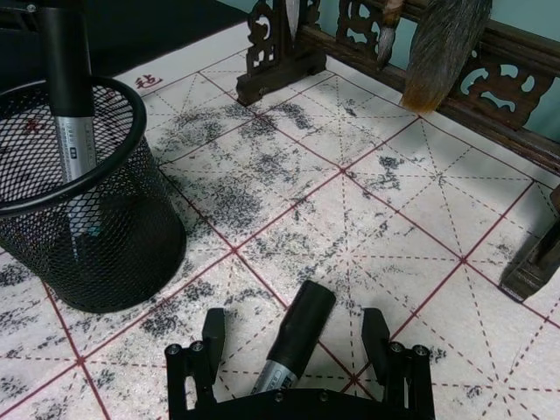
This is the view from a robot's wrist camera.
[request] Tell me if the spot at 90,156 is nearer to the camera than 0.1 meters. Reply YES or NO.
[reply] NO.
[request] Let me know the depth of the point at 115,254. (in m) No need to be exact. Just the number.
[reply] 0.16
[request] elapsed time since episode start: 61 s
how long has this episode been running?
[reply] 61 s
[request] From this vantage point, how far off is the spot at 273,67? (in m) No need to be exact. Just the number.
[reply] 0.31
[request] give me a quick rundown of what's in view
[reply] A black mesh cup with a black and silver marker-like object in it sits on a white sheet printed with a red grid and covered in dark smudges. Brushes hang from a carved dark wooden rack at the back. A similar black-capped object is at the bottom, between the black gripper fingers.
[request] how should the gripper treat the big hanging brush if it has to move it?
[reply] Grip it by the handle rather than the bristles so the hairs don't get bent or pulled out.
